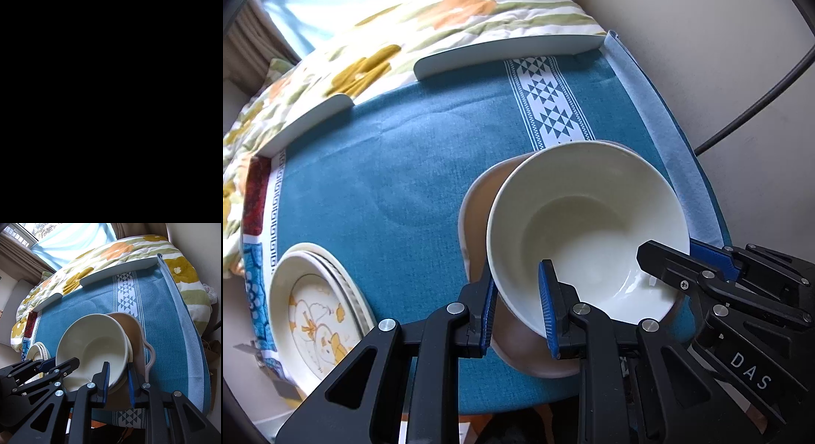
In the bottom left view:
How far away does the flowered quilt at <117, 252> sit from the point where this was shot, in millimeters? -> 607mm.
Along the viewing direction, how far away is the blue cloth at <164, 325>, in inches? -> 6.7in.
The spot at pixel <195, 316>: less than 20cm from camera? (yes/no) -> No.
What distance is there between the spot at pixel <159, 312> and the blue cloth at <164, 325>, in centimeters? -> 2.9cm.
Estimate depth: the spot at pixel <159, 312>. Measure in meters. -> 0.183m.
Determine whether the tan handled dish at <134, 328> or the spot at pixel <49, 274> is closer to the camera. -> The tan handled dish at <134, 328>.
